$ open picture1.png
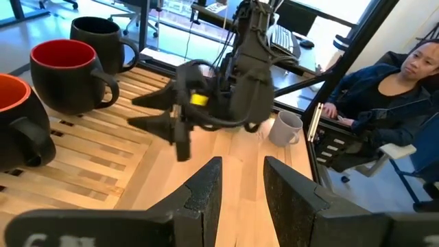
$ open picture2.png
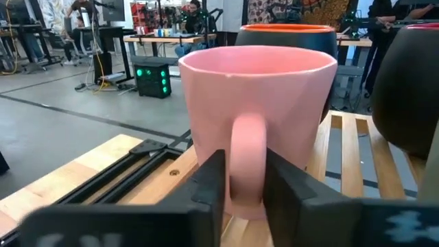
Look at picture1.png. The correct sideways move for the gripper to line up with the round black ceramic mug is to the left.
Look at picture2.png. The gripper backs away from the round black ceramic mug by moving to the left.
